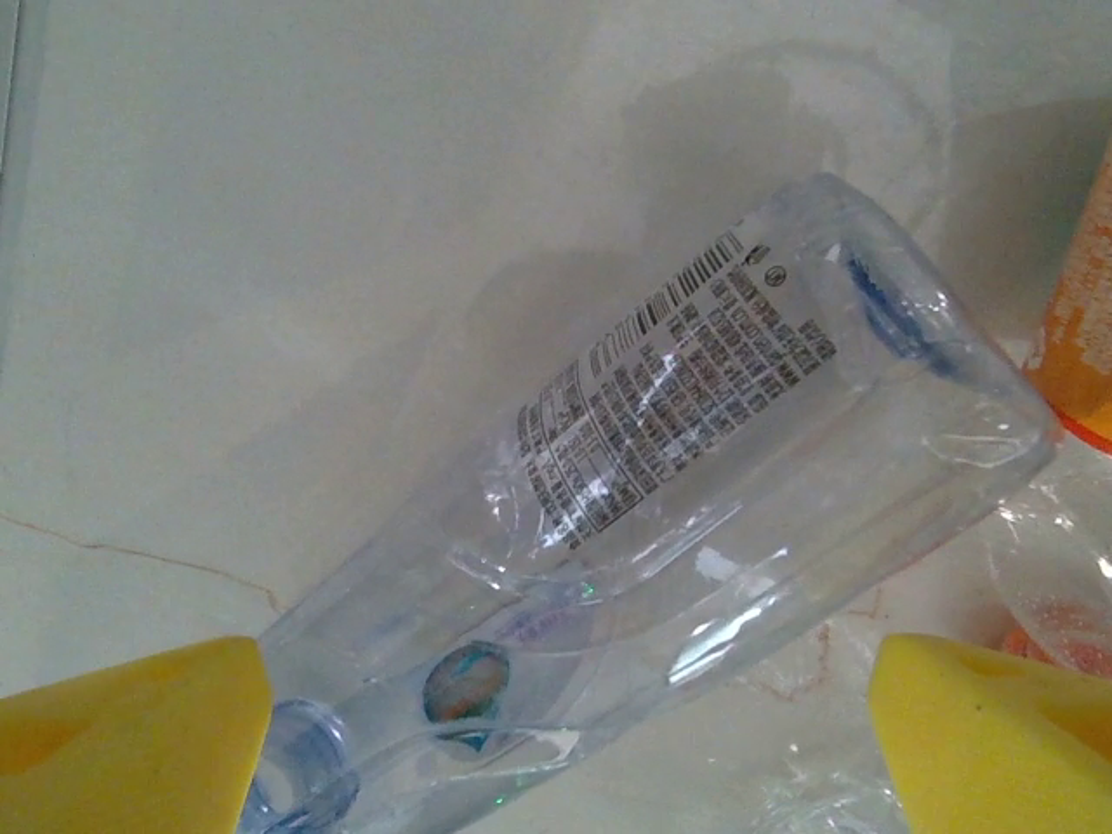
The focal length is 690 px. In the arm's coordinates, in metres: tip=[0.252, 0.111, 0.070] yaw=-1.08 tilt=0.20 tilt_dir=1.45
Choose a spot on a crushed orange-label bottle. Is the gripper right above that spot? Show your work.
Crushed orange-label bottle: at (1071, 357)
Going straight down, the gripper lands at: (609, 497)
Gap right in the image ~ 0.067 m
Gap up in the image ~ 0.040 m
Image right, in the arm's axes = (cos(yaw), sin(yaw)) = (cos(-1.08), sin(-1.08)) = (0.471, -0.882)
Image up, in the arm's axes = (-sin(yaw), cos(yaw)) = (0.882, 0.471)
Move = gap right * image right + gap up * image up = 0.067 * (0.471, -0.882) + 0.040 * (0.882, 0.471) = (0.067, -0.040) m
Goal = tip + move = (0.252, 0.111) + (0.067, -0.040) = (0.319, 0.071) m
Length of the move = sqrt(0.067**2 + (-0.040)**2) = 0.078 m
Lined up (within 0.02 m)? 0.078 >= 0.02, so no
